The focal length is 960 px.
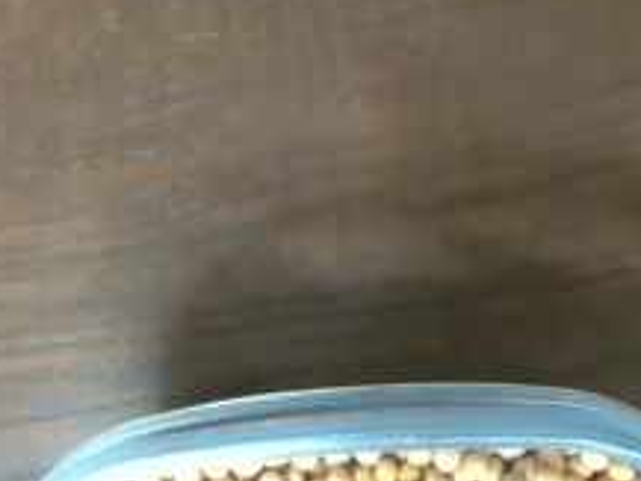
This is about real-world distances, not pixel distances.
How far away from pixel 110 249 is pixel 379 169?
79 mm

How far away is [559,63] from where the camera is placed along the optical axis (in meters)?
0.259

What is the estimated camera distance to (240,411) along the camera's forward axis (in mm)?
206

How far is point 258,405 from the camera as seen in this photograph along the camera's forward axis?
0.206 m

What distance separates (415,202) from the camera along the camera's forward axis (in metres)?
0.265

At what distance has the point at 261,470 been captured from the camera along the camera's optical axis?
0.216m

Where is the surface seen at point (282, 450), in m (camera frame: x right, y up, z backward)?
(-0.008, -0.044, -0.202)

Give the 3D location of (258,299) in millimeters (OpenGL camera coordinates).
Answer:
(-17, -16, -271)

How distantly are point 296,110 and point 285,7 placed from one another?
1.13 inches

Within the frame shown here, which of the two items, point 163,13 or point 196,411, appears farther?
point 163,13

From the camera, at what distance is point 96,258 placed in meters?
0.274

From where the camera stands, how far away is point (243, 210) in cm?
27.0

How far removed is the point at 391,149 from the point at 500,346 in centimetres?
6.3

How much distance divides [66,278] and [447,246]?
4.26 inches

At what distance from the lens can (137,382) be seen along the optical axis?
27.6 cm

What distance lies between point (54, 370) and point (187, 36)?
0.102m

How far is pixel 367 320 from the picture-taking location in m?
0.269

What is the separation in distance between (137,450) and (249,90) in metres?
0.108

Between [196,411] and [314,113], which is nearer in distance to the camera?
[196,411]

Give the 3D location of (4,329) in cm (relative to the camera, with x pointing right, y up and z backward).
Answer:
(-9.0, -2.5, -27.8)
